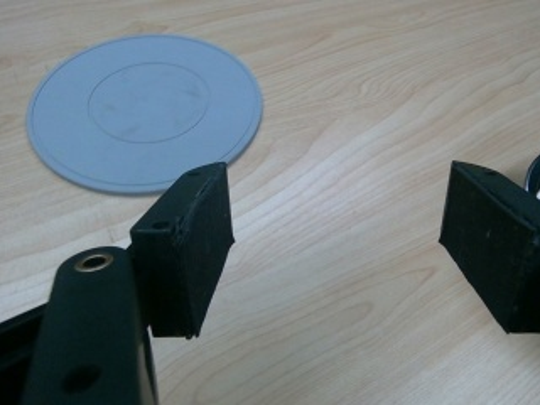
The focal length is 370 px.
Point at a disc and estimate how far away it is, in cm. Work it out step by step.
Position in the image: (144, 112)
Edges: (27, 114), (260, 114)
Size in the image = 260 - 27 = 233 px
True size ≈ 15.8 cm
Distance from the camera = focal length * true size / size in the image = 370 * 15.8 / 233 = 25.1 cm
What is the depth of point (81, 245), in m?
0.208
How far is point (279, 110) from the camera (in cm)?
28.5
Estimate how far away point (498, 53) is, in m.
0.370
